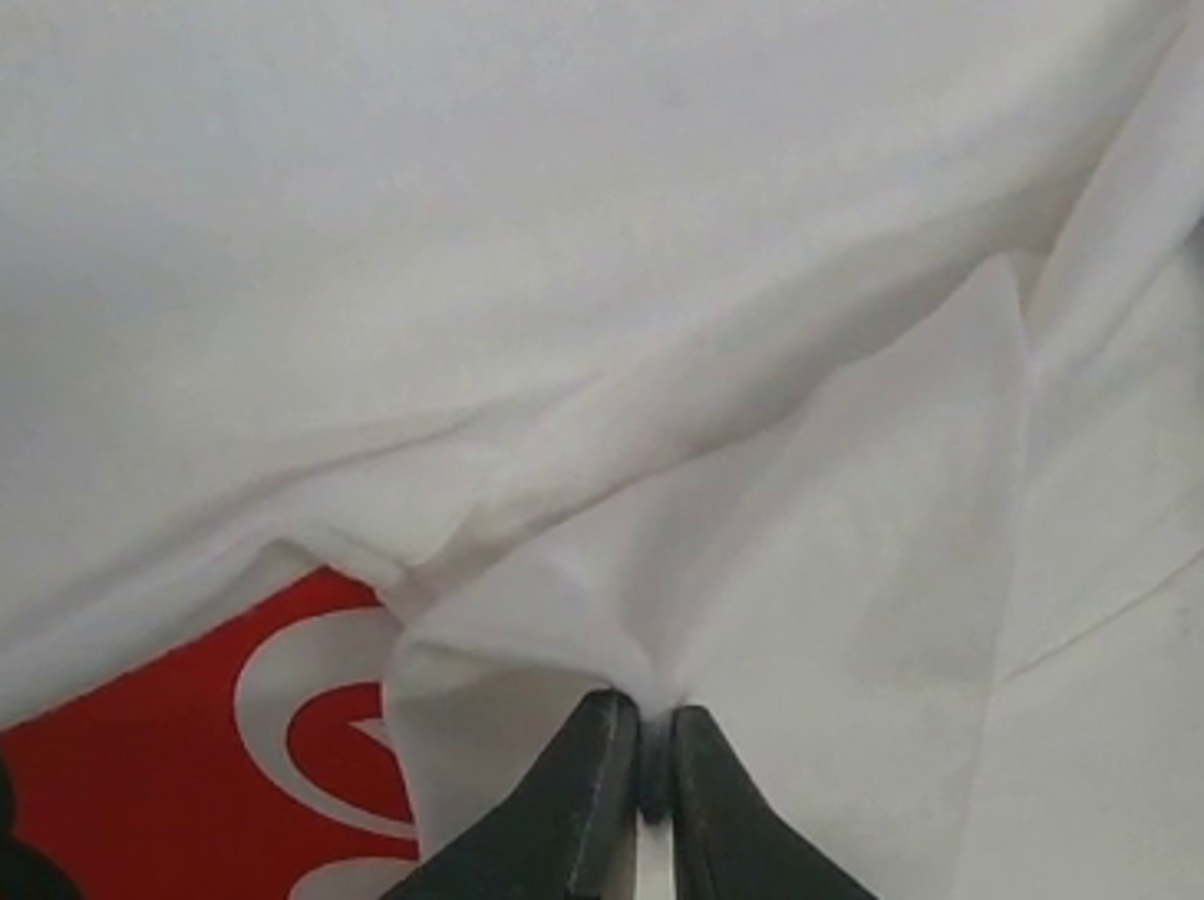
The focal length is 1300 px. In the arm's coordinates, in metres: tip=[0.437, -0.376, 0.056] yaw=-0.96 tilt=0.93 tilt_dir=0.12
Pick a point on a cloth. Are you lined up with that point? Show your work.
Cloth: pixel (460, 186)
Spot straight below the gripper: (640, 730)
Error right in the picture ≈ -0.011 m
Error up in the picture ≈ 0.064 m
Picture right, in the arm's axes = (cos(yaw), sin(yaw)) = (cos(-0.96), sin(-0.96)) = (0.574, -0.819)
Picture up, in the arm's axes = (-sin(yaw), cos(yaw)) = (0.819, 0.574)
Move = error right × picture right + error up × picture up = -0.011 × (0.574, -0.819) + 0.064 × (0.819, 0.574) = (0.046, 0.046) m
Target = tip + move = (0.437, -0.376) + (0.046, 0.046) = (0.483, -0.330) m
Distance to move = √(0.046² + 0.046²) = 0.065 m
Lined up (within 0.02 m)? 0.065 ≥ 0.02, so no
